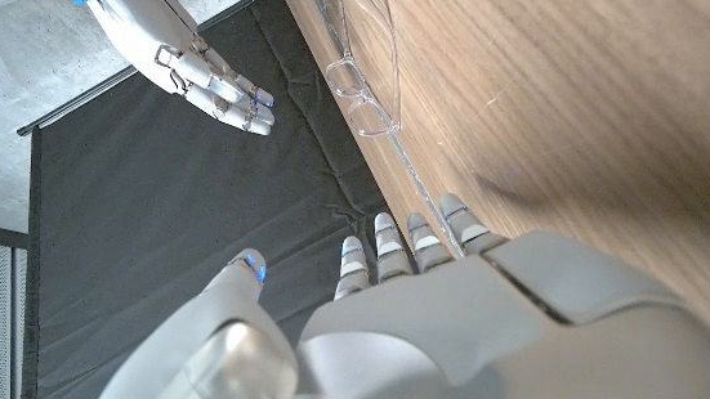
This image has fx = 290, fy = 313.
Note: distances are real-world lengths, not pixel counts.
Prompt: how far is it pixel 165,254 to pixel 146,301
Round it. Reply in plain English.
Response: In the real scene, pixel 165,254 and pixel 146,301 are separated by 0.10 meters, point to point.

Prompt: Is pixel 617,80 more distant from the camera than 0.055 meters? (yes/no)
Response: Yes

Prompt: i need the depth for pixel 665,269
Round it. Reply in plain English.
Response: Looking through the camera, pixel 665,269 is about 0.11 meters away.

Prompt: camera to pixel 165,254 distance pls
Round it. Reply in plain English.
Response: The estimated depth of pixel 165,254 from the camera is 0.65 meters.

